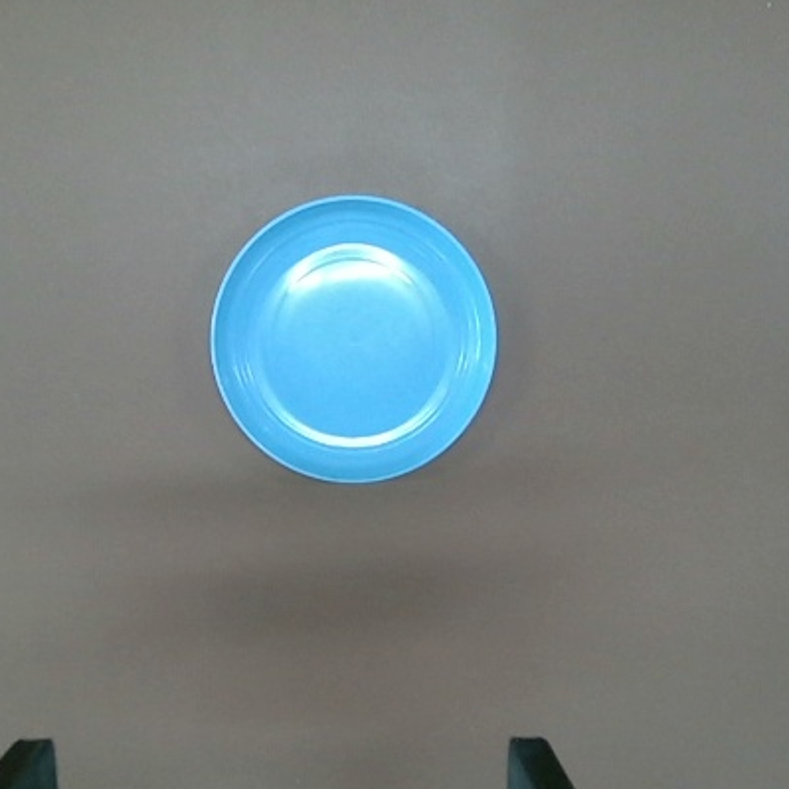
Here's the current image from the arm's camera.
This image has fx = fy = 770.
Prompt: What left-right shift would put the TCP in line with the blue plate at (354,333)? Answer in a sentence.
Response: Centering the tool tip on the blue plate at (354,333) calls for a sideways translation of 0.025 m right.

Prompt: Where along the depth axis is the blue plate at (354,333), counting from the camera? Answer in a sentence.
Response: The scene depth at the blue plate at (354,333) is 0.543 m.

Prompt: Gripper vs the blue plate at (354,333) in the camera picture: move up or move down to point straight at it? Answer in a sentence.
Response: Seen from the hand camera, aiming at the blue plate at (354,333) calls for a shift up.

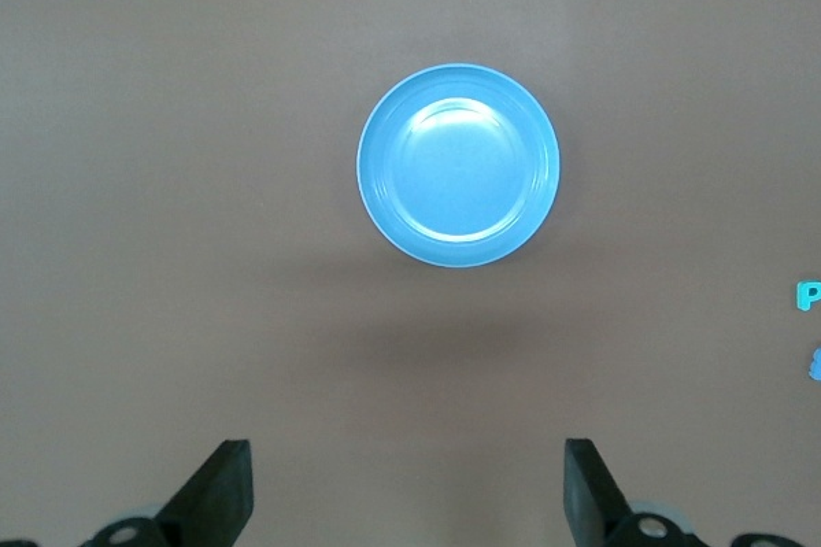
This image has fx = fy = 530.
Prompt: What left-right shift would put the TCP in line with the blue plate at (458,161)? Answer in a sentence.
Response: Centering the tool tip on the blue plate at (458,161) calls for a sideways translation of 0.025 m right.

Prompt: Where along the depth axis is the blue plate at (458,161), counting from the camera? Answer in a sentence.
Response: The scene depth at the blue plate at (458,161) is 0.531 m.

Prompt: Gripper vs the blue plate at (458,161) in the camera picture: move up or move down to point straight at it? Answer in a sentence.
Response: Seen from the hand camera, aiming at the blue plate at (458,161) calls for a shift up.

